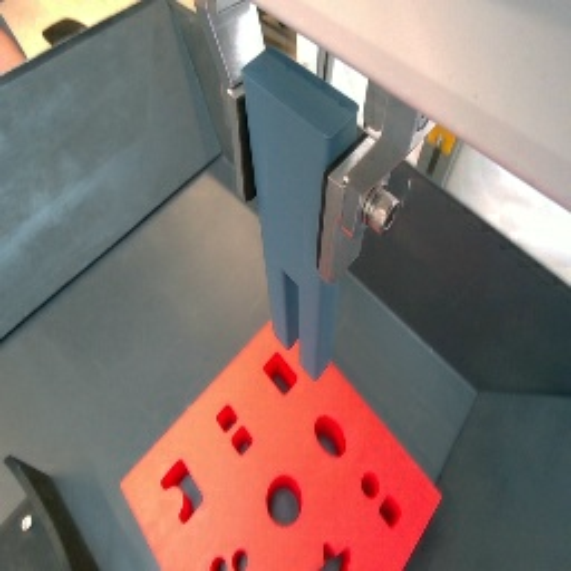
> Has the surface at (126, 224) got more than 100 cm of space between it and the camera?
nope
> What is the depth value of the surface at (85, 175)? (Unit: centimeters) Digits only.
50.6
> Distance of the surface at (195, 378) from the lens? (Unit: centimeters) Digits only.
44.7
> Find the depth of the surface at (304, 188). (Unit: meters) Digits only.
0.126
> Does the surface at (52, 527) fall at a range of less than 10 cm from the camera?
nope
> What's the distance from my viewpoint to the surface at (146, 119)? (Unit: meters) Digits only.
0.547
